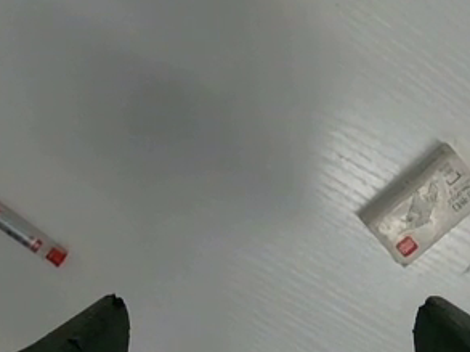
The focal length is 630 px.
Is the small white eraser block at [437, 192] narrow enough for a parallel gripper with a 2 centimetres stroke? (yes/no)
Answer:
No
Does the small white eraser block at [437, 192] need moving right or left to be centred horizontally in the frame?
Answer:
left
